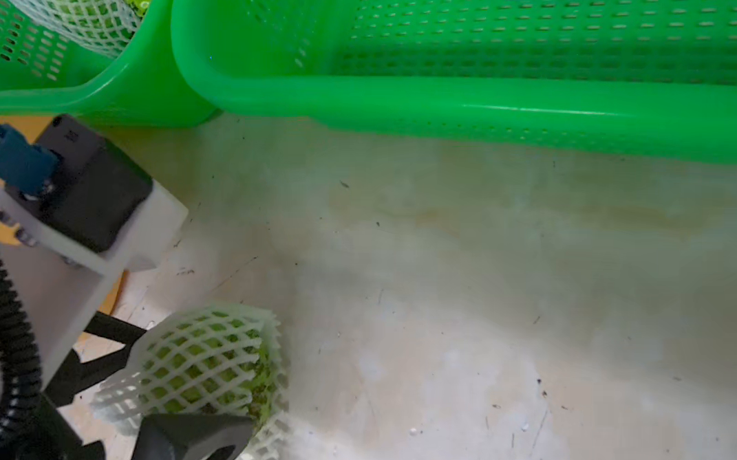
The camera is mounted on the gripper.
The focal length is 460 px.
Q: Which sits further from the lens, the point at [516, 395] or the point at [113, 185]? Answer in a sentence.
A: Between the point at [113, 185] and the point at [516, 395], the greater distance from the camera belongs to the point at [516, 395].
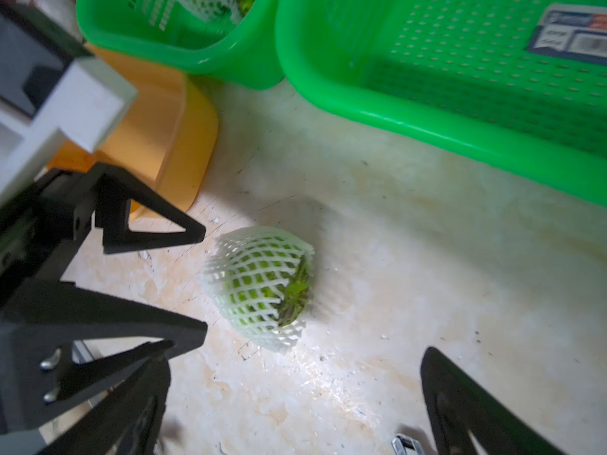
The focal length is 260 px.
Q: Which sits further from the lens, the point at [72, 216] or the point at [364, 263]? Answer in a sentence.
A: Between the point at [364, 263] and the point at [72, 216], the greater distance from the camera belongs to the point at [364, 263].
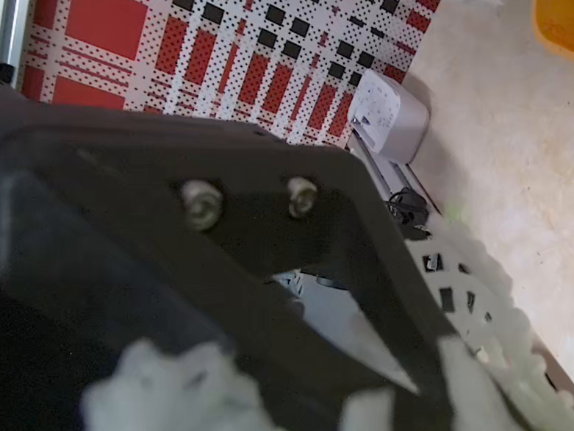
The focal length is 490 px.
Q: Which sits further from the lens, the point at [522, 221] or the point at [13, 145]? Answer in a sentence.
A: Between the point at [13, 145] and the point at [522, 221], the greater distance from the camera belongs to the point at [522, 221].
